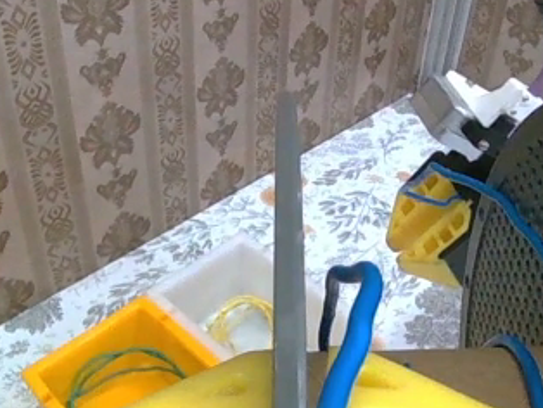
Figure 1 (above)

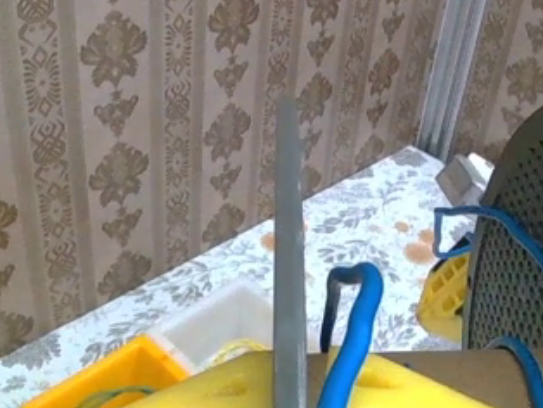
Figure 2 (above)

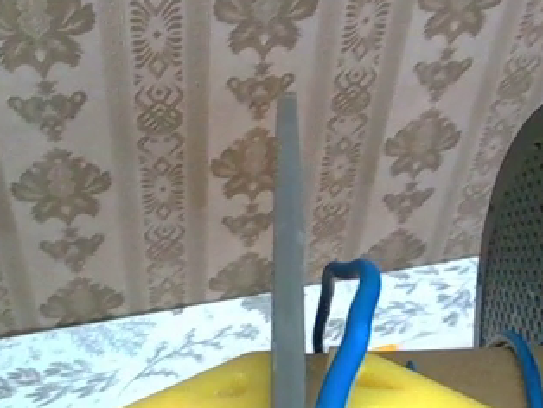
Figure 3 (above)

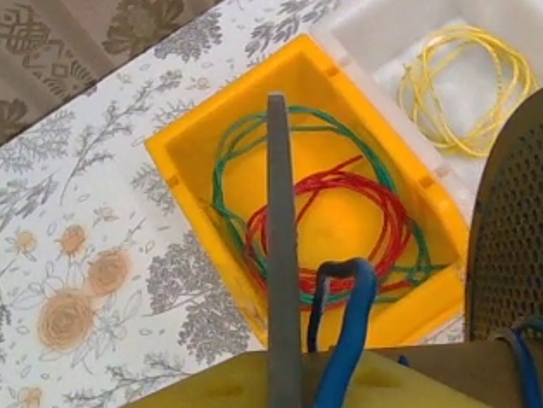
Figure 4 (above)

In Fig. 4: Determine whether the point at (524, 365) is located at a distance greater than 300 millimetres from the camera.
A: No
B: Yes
A
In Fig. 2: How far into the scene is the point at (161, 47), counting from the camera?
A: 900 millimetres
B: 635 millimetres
B
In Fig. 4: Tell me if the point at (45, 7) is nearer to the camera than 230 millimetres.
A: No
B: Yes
A
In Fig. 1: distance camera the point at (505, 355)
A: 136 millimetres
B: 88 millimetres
A
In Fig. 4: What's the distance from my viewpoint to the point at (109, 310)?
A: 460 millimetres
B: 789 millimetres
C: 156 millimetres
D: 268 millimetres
A
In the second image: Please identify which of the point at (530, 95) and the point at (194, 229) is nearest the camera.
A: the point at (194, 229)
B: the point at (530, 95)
A
